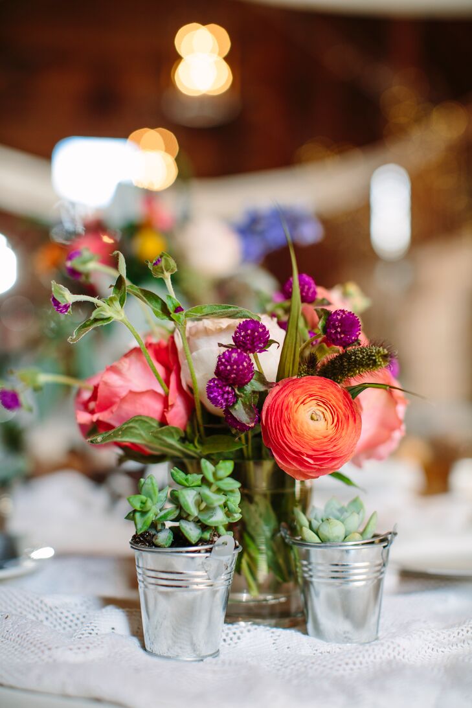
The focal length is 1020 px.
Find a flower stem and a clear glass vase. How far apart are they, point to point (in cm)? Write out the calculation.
Flower stem: pixel (194, 380), depth: about 57.7 cm
Clear glass vase: pixel (265, 545), depth: about 61.9 cm
Offset across the image: about 10.9 cm
Depth offset = 61.9 - 57.7 = 4.2 cm
Distance = sqrt(offset across the image^2 + depth offset^2) = sqrt(10.9^2 + 4.2^2) = 11.7 cm
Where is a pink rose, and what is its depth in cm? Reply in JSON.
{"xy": [135, 392], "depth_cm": 60.3}
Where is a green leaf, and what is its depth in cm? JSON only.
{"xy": [292, 320], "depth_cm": 57.9}
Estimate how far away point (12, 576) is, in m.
0.713
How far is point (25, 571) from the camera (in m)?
0.719
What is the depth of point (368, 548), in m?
0.582
